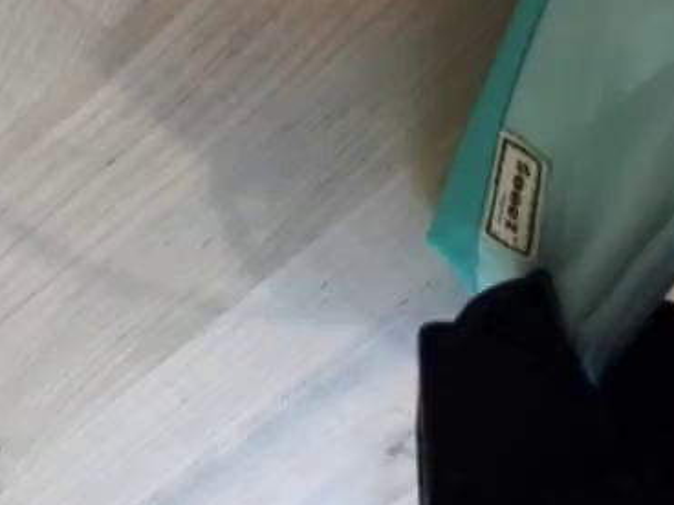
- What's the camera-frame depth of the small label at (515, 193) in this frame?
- Roughly 7.3 in.
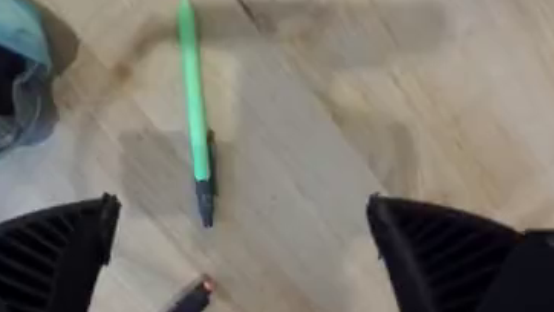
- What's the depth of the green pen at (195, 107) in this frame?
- Roughly 13.9 in.
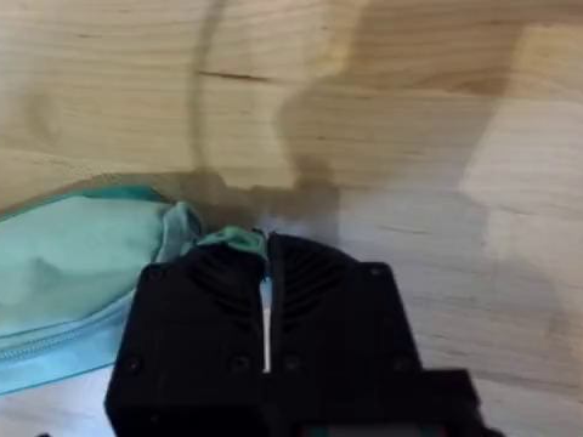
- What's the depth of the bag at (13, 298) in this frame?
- Roughly 7.7 in.
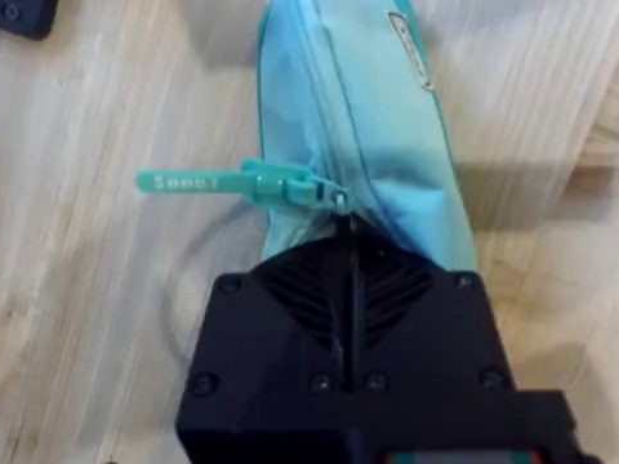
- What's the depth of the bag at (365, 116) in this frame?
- Roughly 6.9 in.
